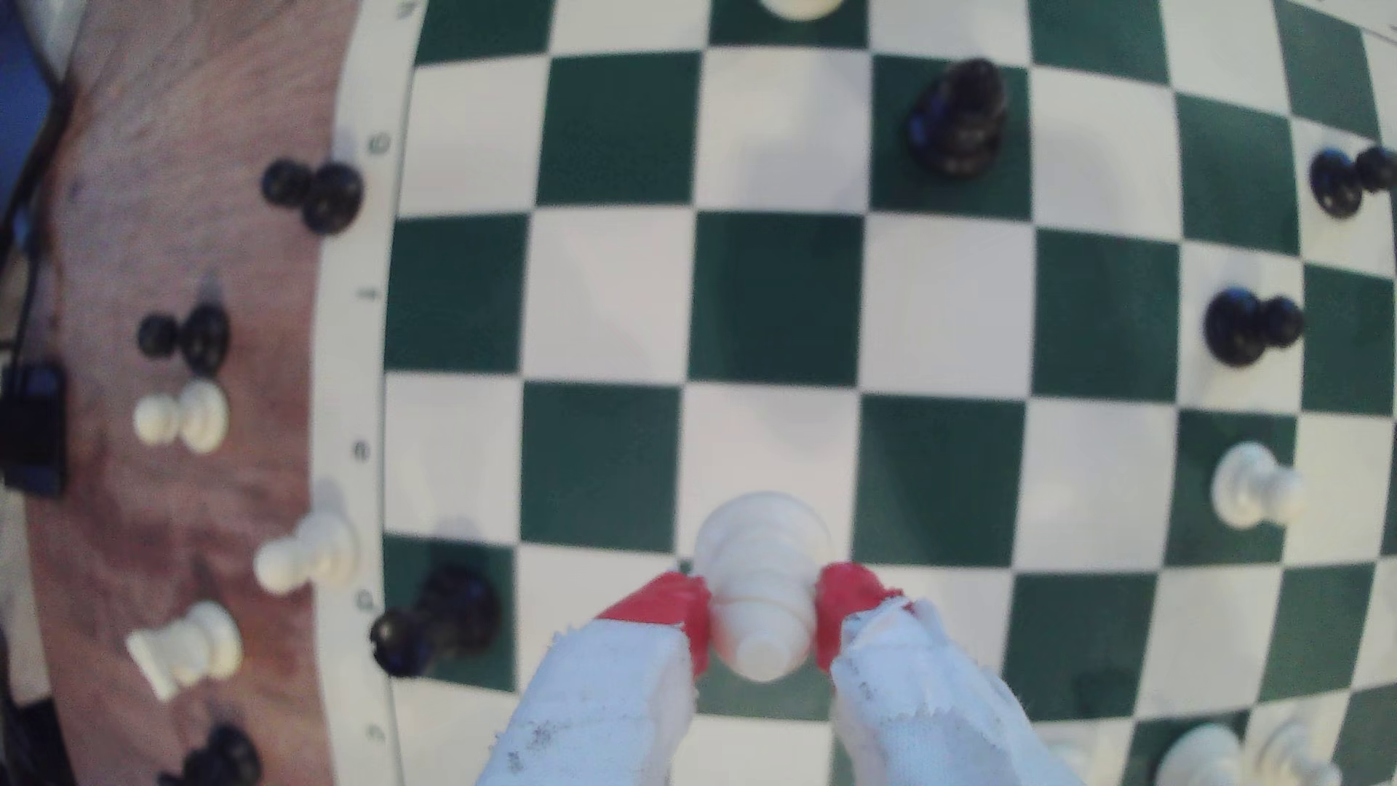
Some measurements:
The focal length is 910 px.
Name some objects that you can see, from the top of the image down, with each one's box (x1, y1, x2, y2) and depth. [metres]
1. green white chessboard: [381, 0, 1397, 786], 0.184 m
2. black chess piece: [905, 59, 1007, 179], 0.162 m
3. black plastic part: [1310, 149, 1363, 219], 0.165 m
4. black chess pawn: [261, 159, 364, 235], 0.190 m
5. black plastic part: [261, 159, 313, 209], 0.173 m
6. black plastic part: [302, 162, 364, 236], 0.190 m
7. black chess piece: [1204, 287, 1304, 368], 0.168 m
8. black plastic part: [179, 303, 231, 377], 0.199 m
9. black chess pawn: [138, 303, 231, 377], 0.198 m
10. black plastic part: [138, 314, 179, 359], 0.180 m
11. black plastic part: [0, 364, 67, 498], 0.211 m
12. white chess pawn: [134, 379, 229, 454], 0.199 m
13. black chess piece: [369, 565, 501, 677], 0.185 m

